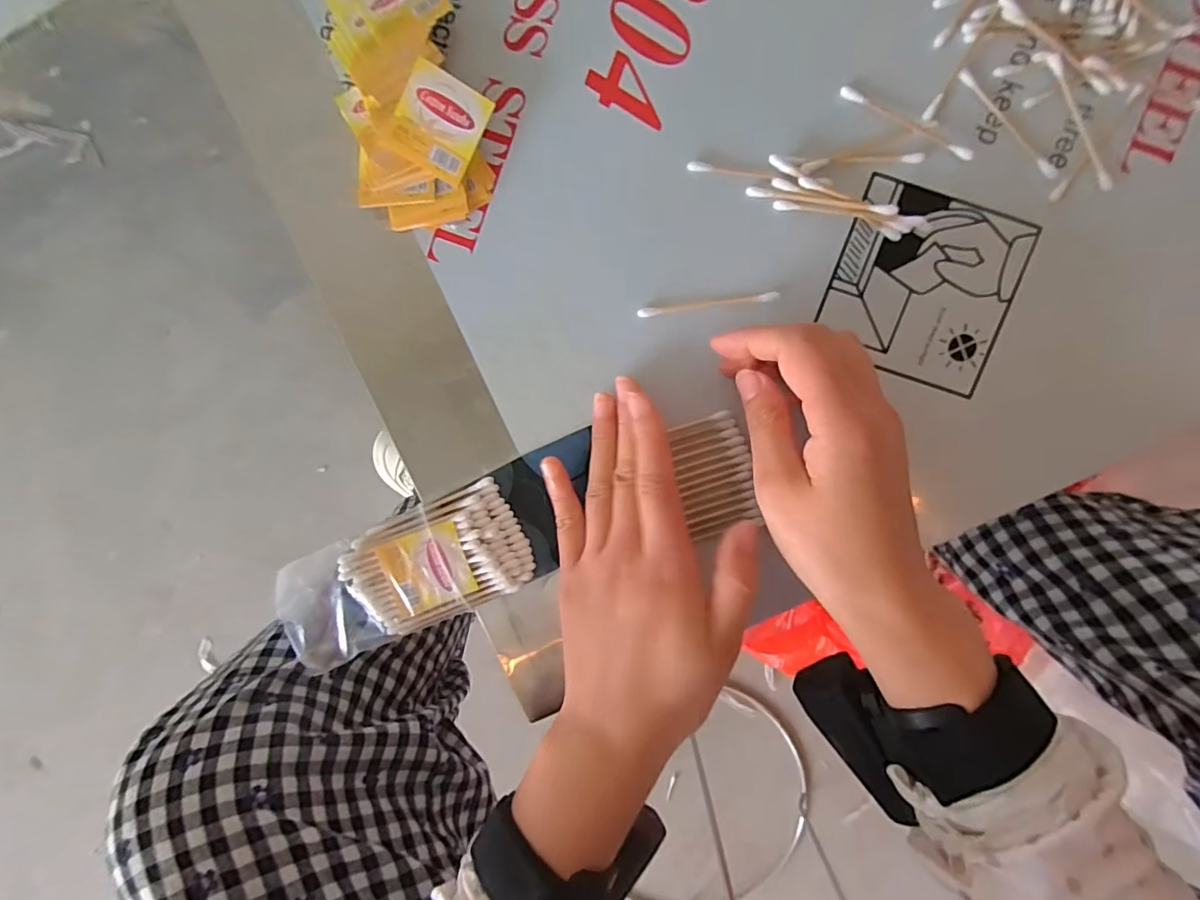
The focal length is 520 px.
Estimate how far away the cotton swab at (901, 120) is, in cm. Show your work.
Edge pixels: (839, 90), (973, 153)
Real size: about 7.3 cm
Apparent size = sqrt((973 - 839)^2 + (153 - 90)^2) = 148 px
Distance from the camera = focal length * real size / apparent size = 520 * 7.3 / 148 = 25.6 cm
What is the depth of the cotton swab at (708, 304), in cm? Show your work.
Edge pixels: (636, 313), (780, 295)
Real size: about 7.4 cm
Apparent size = sqrt((780 - 636)^2 + (313 - 295)^2) = 145 px
Distance from the camera = focal length * real size / apparent size = 520 * 7.4 / 145 = 26.5 cm
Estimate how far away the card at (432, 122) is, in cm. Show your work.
Edge pixels: (458, 79), (416, 164)
Real size: about 4.6 cm
Apparent size = sqrt((458 - 416)^2 + (164 - 79)^2) = 95 px
Distance from the camera = focal length * real size / apparent size = 520 * 4.6 / 95 = 25.2 cm
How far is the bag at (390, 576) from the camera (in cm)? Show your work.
Edge pixels: (283, 630), (520, 525)
Real size: about 13.6 cm
Apparent size = sqrt((520 - 283)^2 + (630 - 525)^2) = 259 px
Distance from the camera = focal length * real size / apparent size = 520 * 13.6 / 259 = 27.3 cm
